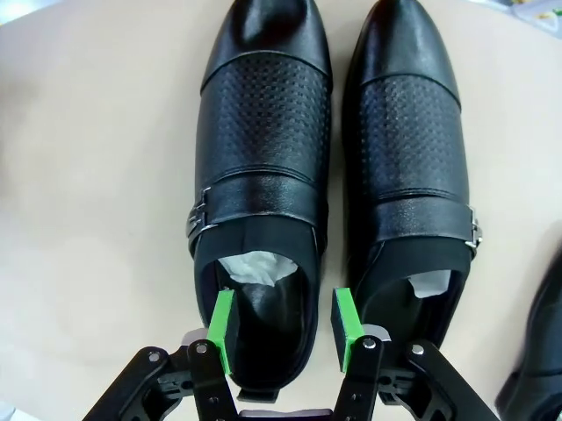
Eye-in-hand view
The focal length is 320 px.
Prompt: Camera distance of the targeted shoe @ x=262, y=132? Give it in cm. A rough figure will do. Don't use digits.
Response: sixteen centimetres

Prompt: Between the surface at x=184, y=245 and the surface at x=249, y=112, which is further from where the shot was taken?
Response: the surface at x=184, y=245

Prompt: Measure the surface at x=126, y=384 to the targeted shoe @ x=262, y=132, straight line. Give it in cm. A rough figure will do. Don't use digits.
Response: thirteen centimetres

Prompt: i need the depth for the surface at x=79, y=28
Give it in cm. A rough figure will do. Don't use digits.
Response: twenty centimetres

